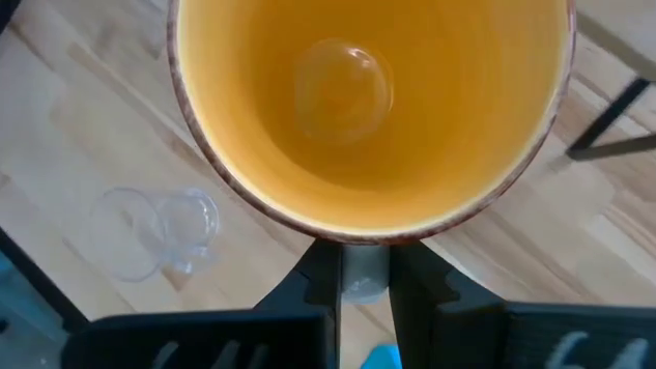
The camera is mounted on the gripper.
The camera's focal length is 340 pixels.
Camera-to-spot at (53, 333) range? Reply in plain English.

The depth is 53.2 inches.

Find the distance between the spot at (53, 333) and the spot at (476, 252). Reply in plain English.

Straight line: 67.3 inches.

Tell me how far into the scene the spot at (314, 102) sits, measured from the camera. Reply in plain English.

Roughly 5.6 inches.

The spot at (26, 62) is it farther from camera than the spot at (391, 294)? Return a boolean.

True

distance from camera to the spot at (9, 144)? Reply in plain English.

About 15.3 inches.

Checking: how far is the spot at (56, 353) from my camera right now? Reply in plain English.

1.4 inches or so.

